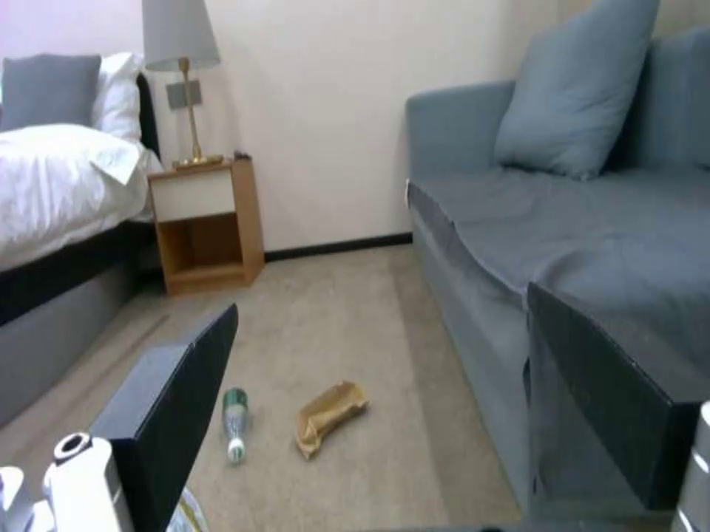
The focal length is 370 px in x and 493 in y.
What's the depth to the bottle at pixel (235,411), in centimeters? 80.3 cm from the camera.
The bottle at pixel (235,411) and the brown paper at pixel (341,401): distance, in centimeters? It's about 23.4 cm.
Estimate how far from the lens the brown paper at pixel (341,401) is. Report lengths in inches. Somewhere near 31.9 in.
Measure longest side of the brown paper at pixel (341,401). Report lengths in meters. It measures roughly 0.171 m.
